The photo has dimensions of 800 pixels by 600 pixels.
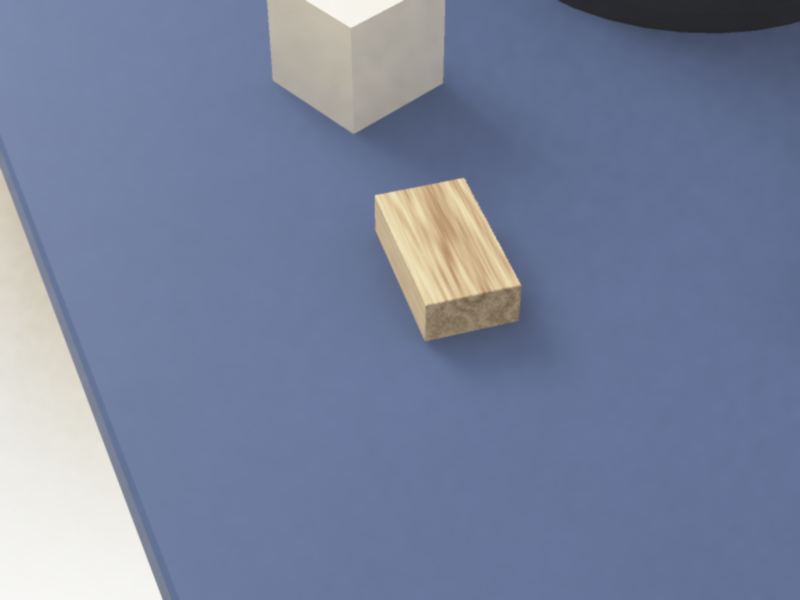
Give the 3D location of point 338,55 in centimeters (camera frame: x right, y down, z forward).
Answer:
(-2.5, -9.8, 59.8)

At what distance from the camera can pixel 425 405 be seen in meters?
0.509

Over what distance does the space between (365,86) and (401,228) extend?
86 millimetres

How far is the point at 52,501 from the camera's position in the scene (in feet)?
5.331

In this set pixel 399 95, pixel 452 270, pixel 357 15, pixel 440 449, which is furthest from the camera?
pixel 399 95

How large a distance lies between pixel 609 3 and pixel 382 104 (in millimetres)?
125

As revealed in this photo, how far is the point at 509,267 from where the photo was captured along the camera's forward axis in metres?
0.533

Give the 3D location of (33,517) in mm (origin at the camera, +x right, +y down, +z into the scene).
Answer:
(-394, 234, 1609)

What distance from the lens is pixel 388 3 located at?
0.594 meters

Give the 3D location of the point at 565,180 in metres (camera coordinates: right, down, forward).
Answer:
(0.066, -0.048, 0.596)

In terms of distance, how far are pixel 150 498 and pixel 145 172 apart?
16.7cm

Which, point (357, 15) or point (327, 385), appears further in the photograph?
point (357, 15)

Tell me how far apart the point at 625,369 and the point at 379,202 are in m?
0.112

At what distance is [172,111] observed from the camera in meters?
0.629

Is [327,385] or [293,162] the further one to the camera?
[293,162]

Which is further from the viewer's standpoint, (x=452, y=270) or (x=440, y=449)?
(x=452, y=270)

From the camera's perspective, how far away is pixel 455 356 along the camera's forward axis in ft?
1.726

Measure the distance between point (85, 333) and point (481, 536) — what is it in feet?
0.540

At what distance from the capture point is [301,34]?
61.1cm

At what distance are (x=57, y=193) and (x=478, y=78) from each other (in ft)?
0.610

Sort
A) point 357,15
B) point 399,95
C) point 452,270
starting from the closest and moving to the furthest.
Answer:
1. point 452,270
2. point 357,15
3. point 399,95

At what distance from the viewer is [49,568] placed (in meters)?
1.561

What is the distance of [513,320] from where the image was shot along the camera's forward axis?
538mm
